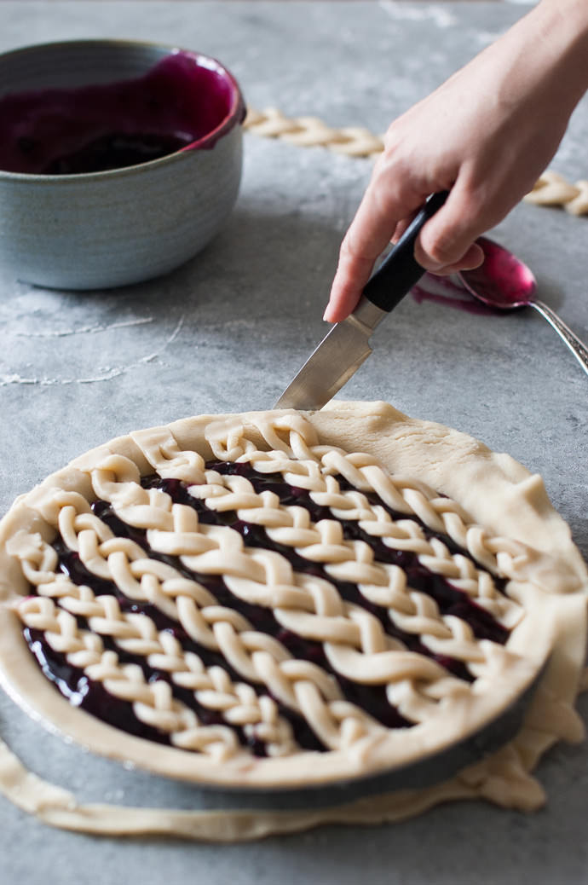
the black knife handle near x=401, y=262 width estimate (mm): 20
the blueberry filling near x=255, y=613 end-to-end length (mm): 211
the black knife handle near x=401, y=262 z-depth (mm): 651
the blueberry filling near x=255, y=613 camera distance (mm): 590
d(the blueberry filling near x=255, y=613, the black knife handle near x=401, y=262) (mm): 186
